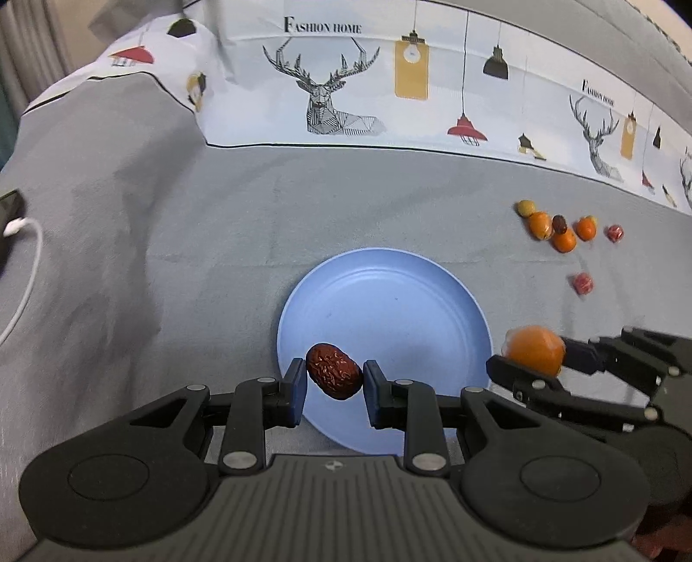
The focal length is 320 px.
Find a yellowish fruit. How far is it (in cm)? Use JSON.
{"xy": [524, 207], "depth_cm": 39.5}
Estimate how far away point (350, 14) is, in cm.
38.1
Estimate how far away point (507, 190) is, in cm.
42.8
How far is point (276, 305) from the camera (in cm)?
30.8
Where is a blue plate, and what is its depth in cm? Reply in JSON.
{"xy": [390, 307], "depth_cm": 31.4}
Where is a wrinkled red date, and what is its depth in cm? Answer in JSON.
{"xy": [332, 369], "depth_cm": 14.0}
